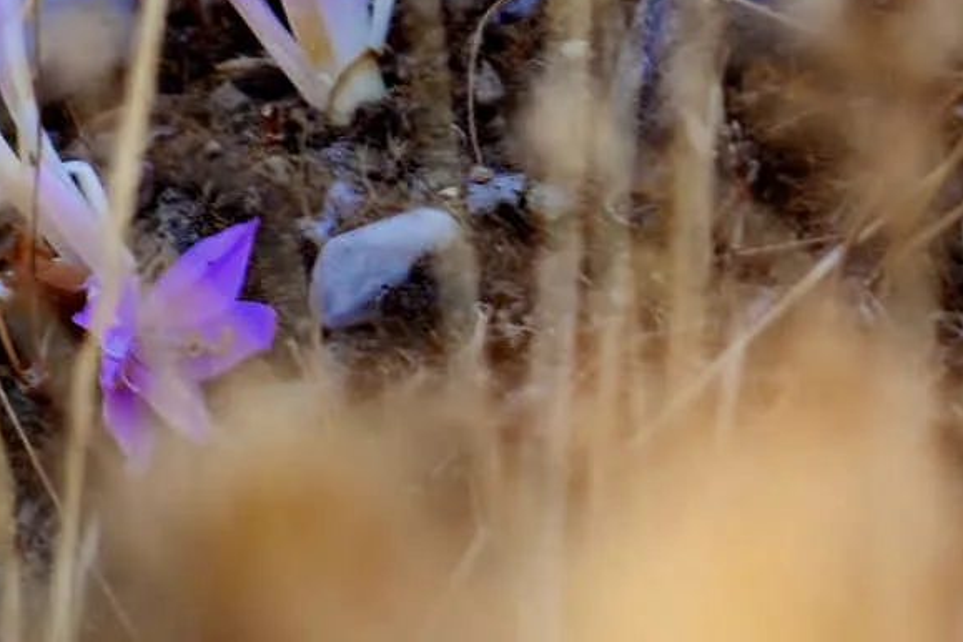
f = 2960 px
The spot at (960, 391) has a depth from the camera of 0.356 metres.
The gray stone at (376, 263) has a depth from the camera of 0.379 metres.
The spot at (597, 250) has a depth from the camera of 0.375 metres.
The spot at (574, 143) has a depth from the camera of 0.387 metres.
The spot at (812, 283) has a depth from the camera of 0.356 metres.
